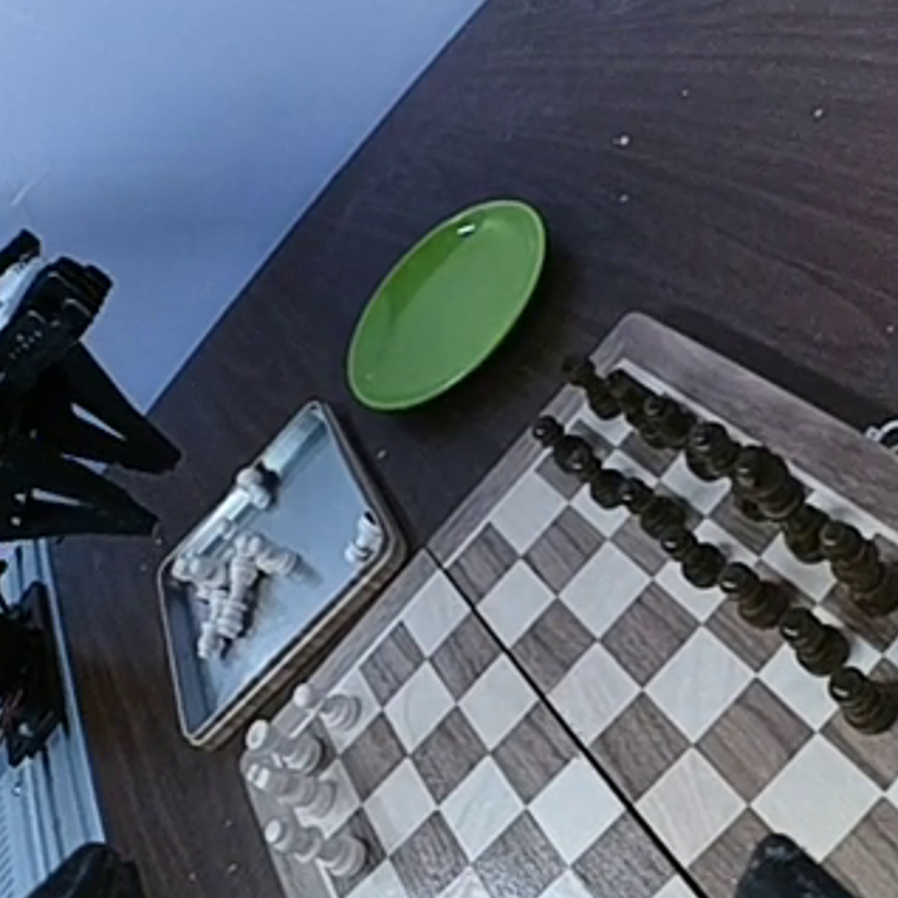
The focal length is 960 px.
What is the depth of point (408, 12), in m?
0.892
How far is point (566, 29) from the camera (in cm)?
71.0
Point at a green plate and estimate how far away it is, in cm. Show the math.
Pixel: (439, 317)
Opposite edges: (357, 396), (538, 215)
Apparent size = √((538 - 357)² + (396 - 215)²) = 256 px
Actual size ≈ 15.2 cm
Depth = focal length · actual size / apparent size = 960 · 15.2 / 256 = 57.0 cm
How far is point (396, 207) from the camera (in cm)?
73.3
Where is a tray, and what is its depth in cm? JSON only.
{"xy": [326, 487], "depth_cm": 56.9}
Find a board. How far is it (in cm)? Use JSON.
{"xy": [645, 693], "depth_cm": 30.6}
